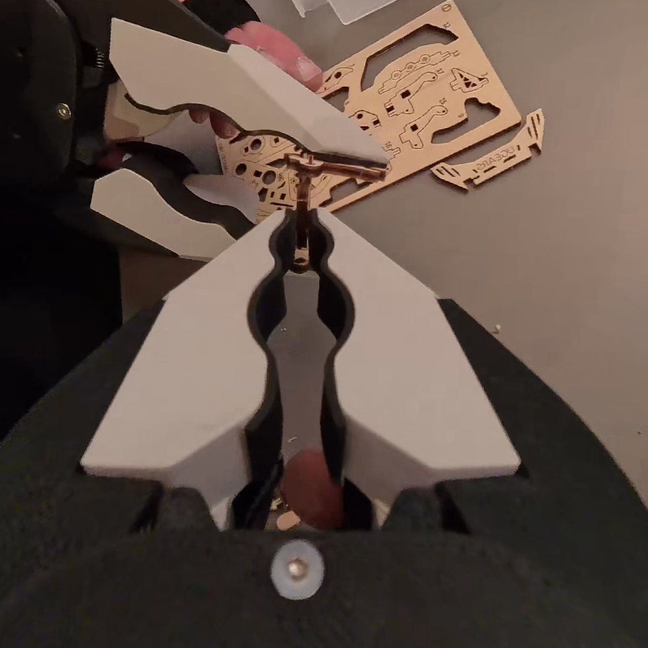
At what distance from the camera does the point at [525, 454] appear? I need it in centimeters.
7.1 centimeters
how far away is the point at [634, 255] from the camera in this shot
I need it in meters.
0.196 meters
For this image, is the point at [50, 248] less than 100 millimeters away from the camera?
no
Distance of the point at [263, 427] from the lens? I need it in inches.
2.9 inches
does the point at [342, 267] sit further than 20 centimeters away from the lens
no
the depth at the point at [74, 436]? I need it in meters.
0.069 meters
